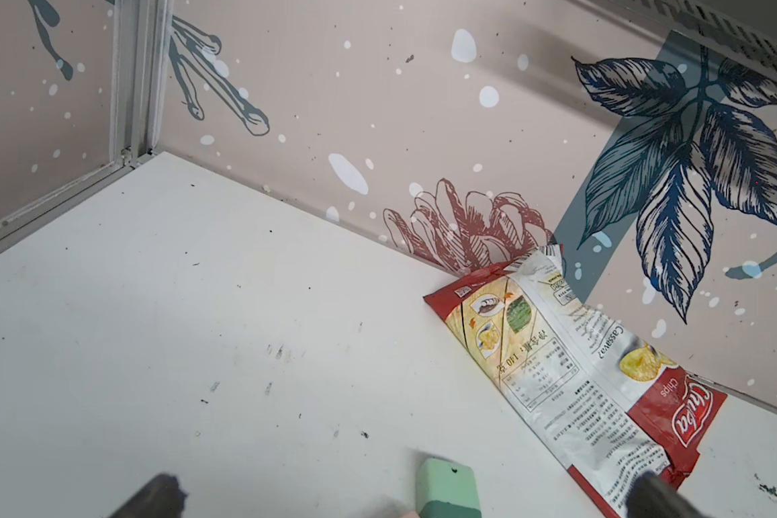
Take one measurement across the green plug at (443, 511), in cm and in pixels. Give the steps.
True span ≈ 4.3 cm
Endpoints: (420, 516), (479, 505)
Span in the image = sqrt((479 - 420)^2 + (516 - 505)^2) = 60 px
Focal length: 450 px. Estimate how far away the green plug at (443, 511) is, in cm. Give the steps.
Distance from the camera = focal length * true span / span in the image = 450 * 4.3 / 60 = 32.2 cm
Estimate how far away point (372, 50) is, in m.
0.528
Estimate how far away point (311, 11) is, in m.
0.516
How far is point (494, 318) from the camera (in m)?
0.477
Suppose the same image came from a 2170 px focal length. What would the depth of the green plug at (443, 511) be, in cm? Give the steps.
Distance from the camera = focal length * true span / span in the image = 2170 * 4.3 / 60 = 155.5 cm
